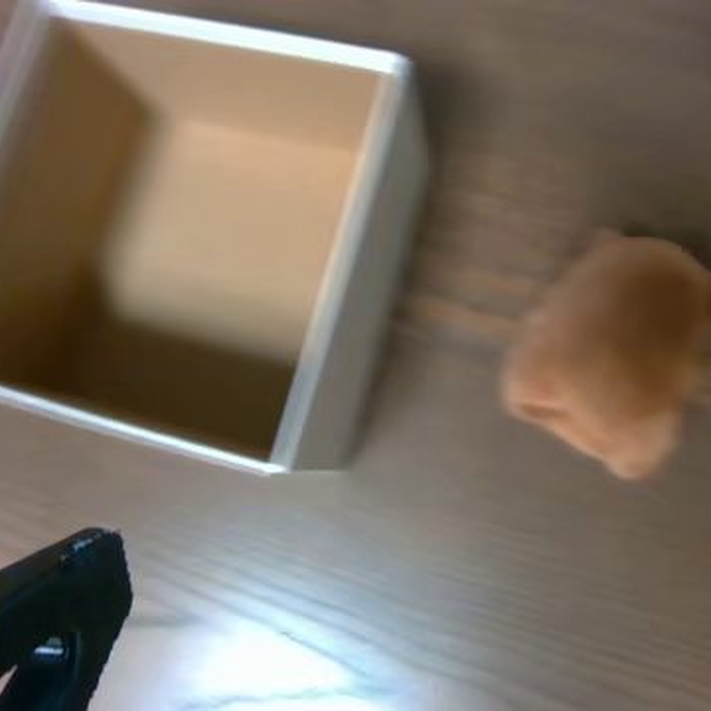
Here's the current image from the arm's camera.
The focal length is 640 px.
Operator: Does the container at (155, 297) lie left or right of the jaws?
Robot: Left
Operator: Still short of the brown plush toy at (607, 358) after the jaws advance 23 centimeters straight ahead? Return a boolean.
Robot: False
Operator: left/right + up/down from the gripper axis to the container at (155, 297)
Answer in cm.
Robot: 16.1 centimeters left, then 5.6 centimeters down
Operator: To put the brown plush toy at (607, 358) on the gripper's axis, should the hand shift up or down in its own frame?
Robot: Down
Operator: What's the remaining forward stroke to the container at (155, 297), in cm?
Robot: 28.5 centimeters
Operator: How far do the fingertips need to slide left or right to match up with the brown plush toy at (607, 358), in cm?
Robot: 7.6 centimeters right
